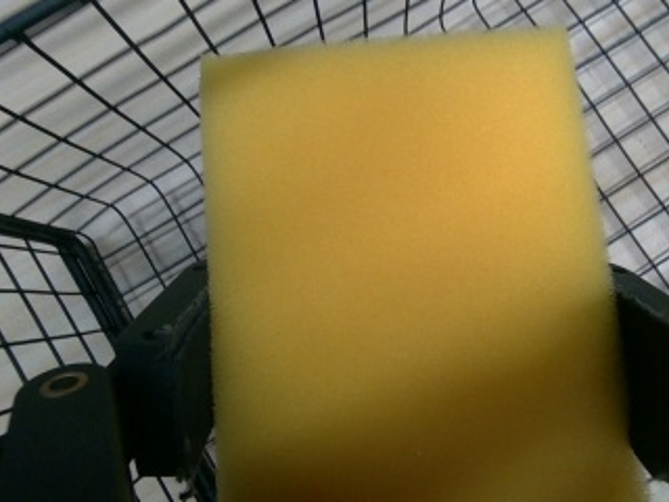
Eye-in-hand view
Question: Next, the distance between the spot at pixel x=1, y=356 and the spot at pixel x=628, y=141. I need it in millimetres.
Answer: Around 210 mm, point to point.

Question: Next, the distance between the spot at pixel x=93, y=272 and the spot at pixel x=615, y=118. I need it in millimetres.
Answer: Around 172 mm, point to point.

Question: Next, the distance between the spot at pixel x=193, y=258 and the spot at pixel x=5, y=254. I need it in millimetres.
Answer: Around 60 mm, point to point.

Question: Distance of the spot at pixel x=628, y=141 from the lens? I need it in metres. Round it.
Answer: Depth: 0.14 m.

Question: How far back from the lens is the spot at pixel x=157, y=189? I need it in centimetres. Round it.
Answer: It's roughly 15 cm from the lens.

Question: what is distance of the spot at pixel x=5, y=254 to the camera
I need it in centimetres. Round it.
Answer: Around 15 cm.

